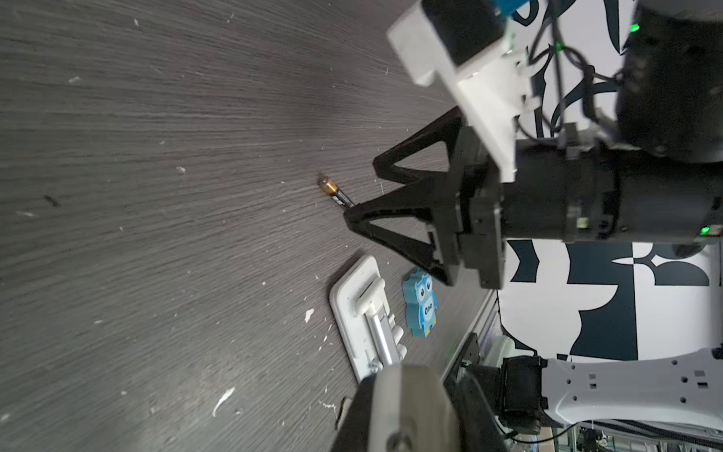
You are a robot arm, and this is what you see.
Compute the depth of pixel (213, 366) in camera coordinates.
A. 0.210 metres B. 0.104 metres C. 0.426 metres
A

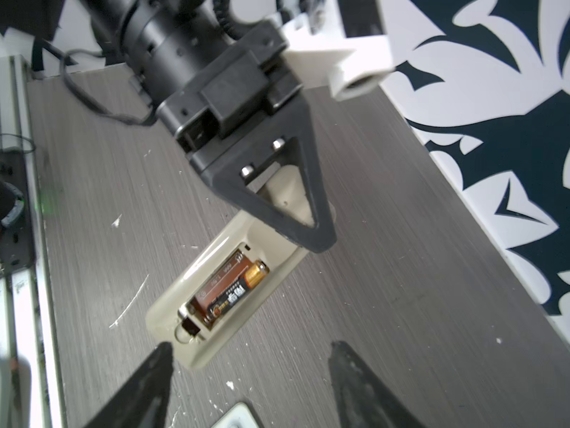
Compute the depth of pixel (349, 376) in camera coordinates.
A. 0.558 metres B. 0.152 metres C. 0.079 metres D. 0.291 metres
C

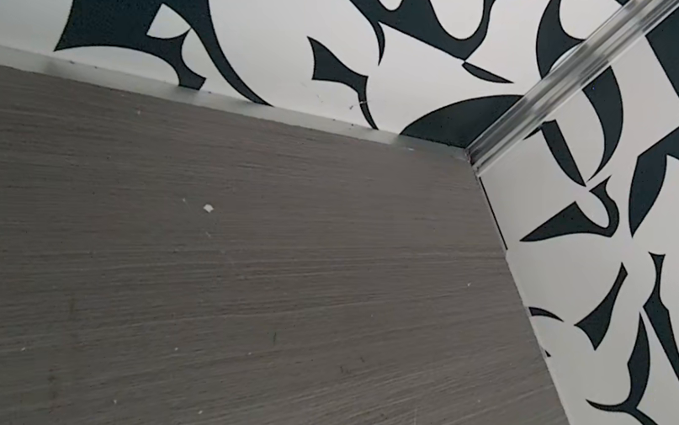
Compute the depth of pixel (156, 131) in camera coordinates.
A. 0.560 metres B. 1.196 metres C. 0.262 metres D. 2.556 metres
A

